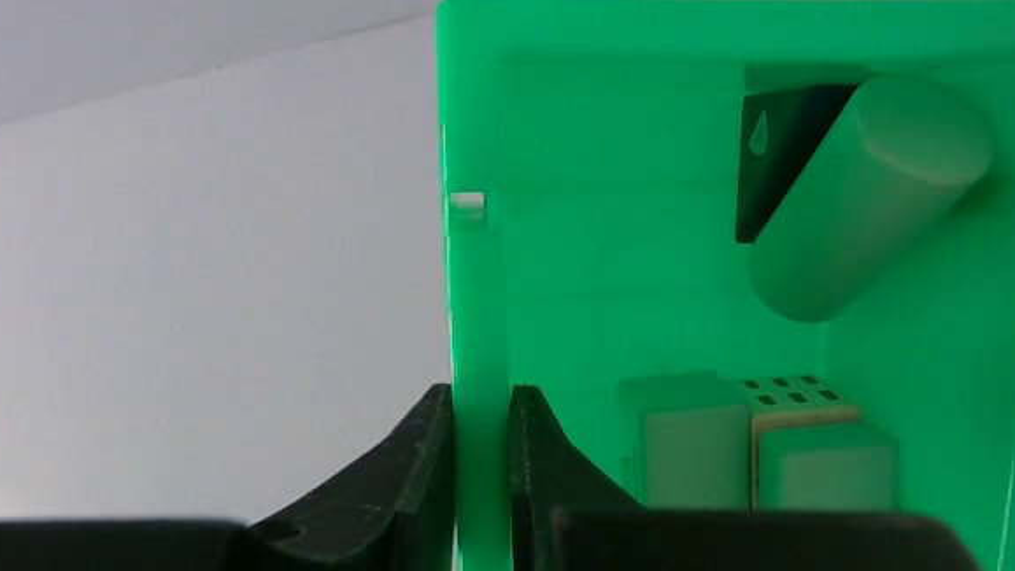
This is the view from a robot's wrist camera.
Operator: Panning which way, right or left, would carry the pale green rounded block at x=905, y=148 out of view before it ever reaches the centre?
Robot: left
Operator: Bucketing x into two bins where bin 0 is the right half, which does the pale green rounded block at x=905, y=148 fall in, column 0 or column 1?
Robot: column 0
